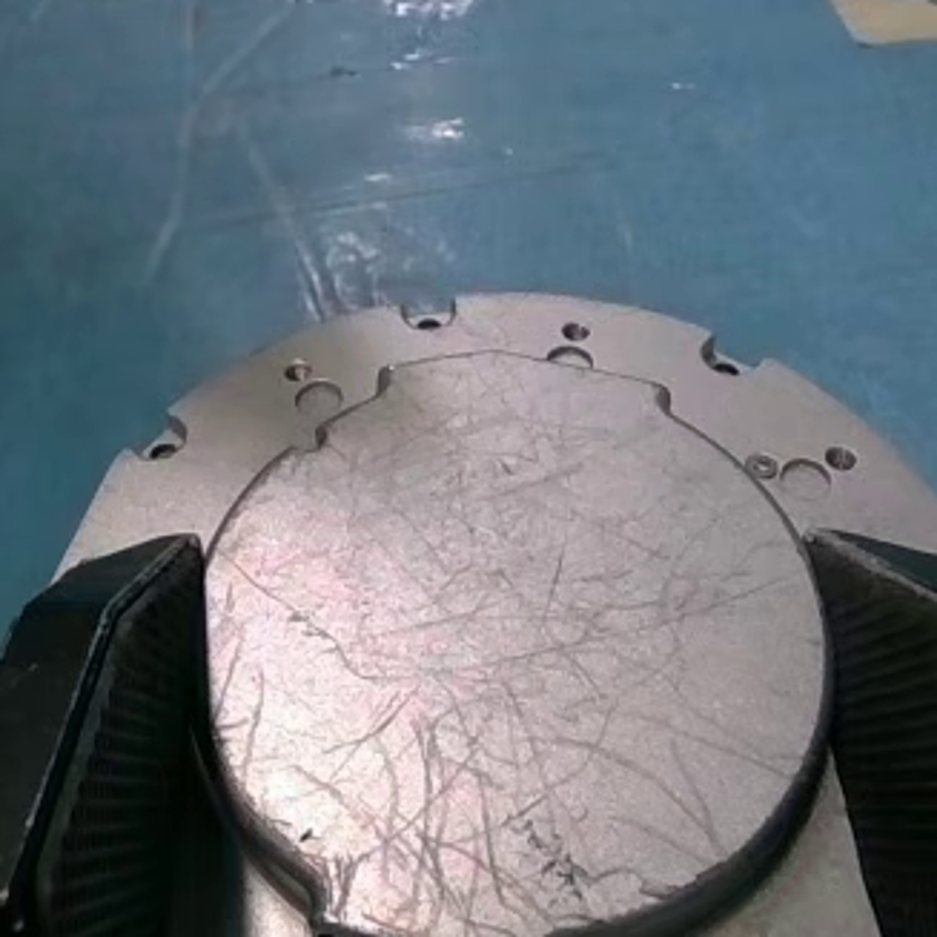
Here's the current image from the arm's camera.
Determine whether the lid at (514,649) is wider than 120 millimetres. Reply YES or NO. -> NO
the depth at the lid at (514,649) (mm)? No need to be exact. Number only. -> 93
